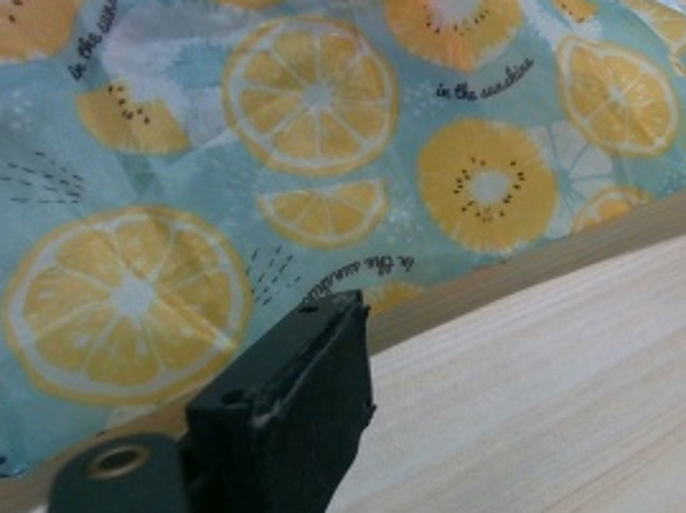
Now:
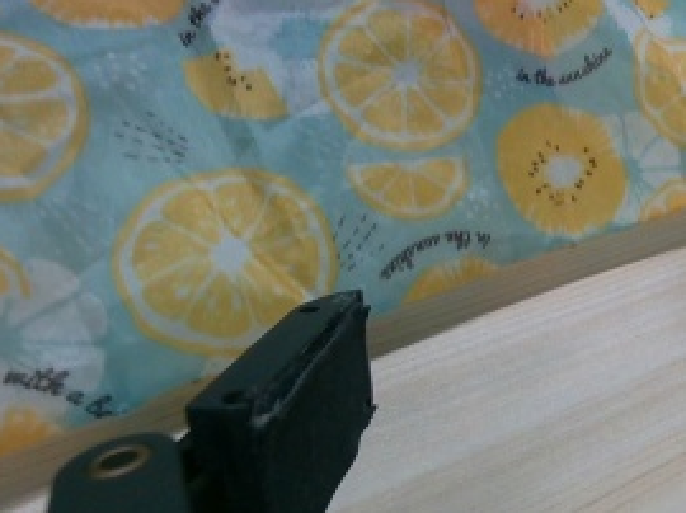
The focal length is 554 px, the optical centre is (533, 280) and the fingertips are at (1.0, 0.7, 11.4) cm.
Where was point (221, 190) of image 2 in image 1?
[122, 230]
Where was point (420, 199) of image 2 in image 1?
[338, 226]
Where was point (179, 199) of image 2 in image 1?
[75, 242]
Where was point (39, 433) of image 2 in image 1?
out of view
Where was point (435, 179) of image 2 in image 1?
[353, 203]
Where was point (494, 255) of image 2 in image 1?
[419, 277]
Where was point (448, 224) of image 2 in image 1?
[368, 250]
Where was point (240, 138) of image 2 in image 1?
[140, 174]
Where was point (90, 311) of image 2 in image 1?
out of view
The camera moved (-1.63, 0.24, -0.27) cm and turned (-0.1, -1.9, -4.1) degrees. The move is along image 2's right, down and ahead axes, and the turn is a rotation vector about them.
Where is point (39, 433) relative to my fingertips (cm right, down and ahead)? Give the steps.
Same point in image 1: out of view, so can't triangulate
Estimated depth ≈ 13.4 cm
Right of the camera ≈ -12.1 cm
Down from the camera ≈ 3.7 cm
Offset = (right, down, depth) - fingertips = (-12.1, 3.7, 13.4) - (1.0, 0.7, 11.4) = (-13.1, 3.0, 2.0) cm
Would closing now pinch that exact spot? no
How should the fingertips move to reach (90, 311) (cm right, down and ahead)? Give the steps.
Same point in image 1: out of view, so can't triangulate
Estimated depth ≈ 14.7 cm
Right of the camera = (x - centre x) · depth / focal length = (90 - 533) · 14.7 / 554 = -11.8 cm
Down from the camera = (y - centre y) · depth / focal length = (311 - 280) · 14.7 / 554 = 0.8 cm
Offset = (right, down, depth) - fingertips = (-11.8, 0.8, 14.7) - (1.0, 0.7, 11.4) = (-12.8, 0.1, 3.3) cm
Would closing now pinch that exact spot? no
